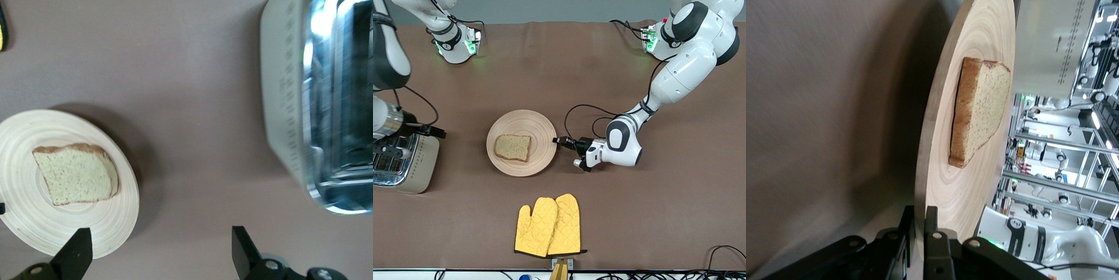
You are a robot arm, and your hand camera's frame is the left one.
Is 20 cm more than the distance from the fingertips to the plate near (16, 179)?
no
